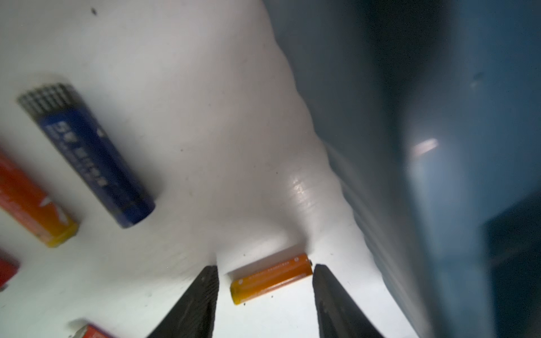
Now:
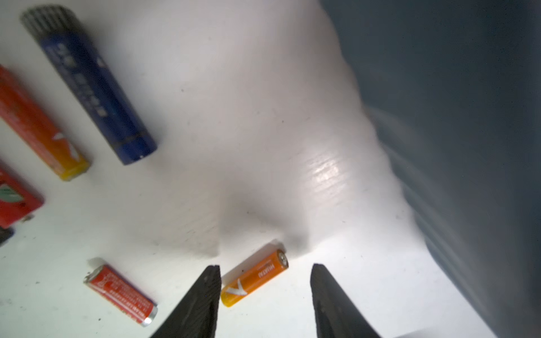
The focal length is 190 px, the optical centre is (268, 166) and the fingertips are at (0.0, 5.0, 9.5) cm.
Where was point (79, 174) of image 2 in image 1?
[68, 238]
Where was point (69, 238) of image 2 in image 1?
[48, 303]
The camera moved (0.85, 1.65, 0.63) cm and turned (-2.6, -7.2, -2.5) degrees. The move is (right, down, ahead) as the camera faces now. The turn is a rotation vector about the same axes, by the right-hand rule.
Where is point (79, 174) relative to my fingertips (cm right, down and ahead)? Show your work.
Match in image 1: (68, 238)
Lens distortion: small
With the camera's turn undone = (68, 238) rotated by (2.6, 7.2, 2.5) degrees = (113, 214)
Disparity in y = 214 - 174 = 40 px
Pixels from centre = 214 - 166 = 48 px
Depth = (focal length * move down - pixels from centre * move ahead) / disparity = (190 * 1.65 - 48 * 0.63) / 40 = (313.5 - 30.24) / 40 = 283.26 / 40 = 7.1 cm
Right of the camera = (x - centre x) * depth / focal length = (79 - 268) * 7.1 / 190 = -7.1 cm
Down from the camera = (y - centre y) * depth / focal length = (174 - 166) * 7.1 / 190 = 0.3 cm
From the fingertips = (right, down, depth) - fingertips = (-7.1, 0.3, 7.1) - (0.0, 5.0, 9.5) = (-7.1, -4.7, -2.4) cm
Would the fingertips close on that exact spot? no
